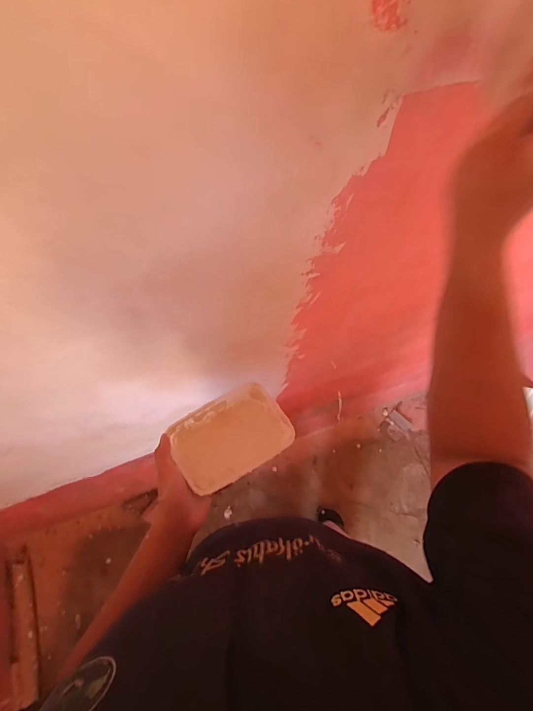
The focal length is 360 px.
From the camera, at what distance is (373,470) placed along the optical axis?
4.932 feet

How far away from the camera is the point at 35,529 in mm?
1323

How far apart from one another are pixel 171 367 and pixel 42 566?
1256 mm

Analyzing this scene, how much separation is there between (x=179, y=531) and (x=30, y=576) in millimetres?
1270

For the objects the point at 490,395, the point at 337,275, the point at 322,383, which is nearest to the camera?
the point at 490,395

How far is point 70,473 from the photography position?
0.934 m

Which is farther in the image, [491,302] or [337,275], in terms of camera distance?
[337,275]

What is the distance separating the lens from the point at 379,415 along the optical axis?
1.551m

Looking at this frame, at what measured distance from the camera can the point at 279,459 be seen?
1526 mm

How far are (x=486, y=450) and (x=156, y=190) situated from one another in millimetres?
404

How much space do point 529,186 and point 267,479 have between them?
1404mm

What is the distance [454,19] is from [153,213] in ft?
0.967

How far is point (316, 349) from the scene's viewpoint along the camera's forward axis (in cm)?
79.9

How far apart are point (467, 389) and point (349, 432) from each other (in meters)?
1.246

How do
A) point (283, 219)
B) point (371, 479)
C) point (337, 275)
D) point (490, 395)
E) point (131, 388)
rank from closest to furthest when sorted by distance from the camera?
point (490, 395) → point (283, 219) → point (337, 275) → point (131, 388) → point (371, 479)

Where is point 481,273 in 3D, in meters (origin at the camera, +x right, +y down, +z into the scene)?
(0.191, -0.073, 0.317)

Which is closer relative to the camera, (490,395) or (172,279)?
(490,395)

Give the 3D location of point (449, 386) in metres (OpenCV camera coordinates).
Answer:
(0.191, 0.032, 0.373)

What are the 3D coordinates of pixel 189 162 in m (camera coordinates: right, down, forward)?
(-0.067, -0.167, 0.310)

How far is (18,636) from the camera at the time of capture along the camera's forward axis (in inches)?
47.54

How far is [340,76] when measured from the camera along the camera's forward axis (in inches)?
11.61

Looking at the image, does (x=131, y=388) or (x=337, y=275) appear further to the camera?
(x=131, y=388)

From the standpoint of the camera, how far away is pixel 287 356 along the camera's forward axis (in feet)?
2.488
